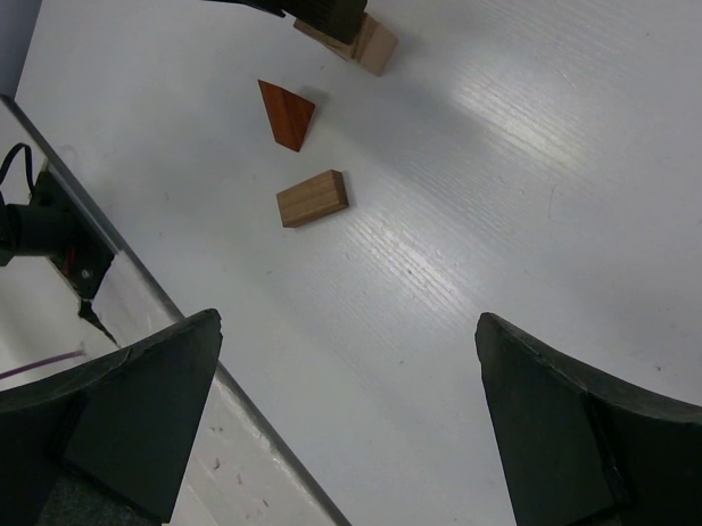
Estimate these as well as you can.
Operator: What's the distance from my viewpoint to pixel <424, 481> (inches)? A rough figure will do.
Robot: It's about 13 in away.
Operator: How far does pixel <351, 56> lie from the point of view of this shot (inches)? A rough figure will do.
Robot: Depth: 12 in.
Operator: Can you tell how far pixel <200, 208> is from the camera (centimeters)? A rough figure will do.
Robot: Roughly 45 cm.
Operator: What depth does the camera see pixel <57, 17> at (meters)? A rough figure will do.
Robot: Pixel <57, 17> sits about 0.60 m away.
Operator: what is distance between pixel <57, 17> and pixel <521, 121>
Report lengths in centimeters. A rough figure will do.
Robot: Straight line: 64 cm.
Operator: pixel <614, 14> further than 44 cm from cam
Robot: No.
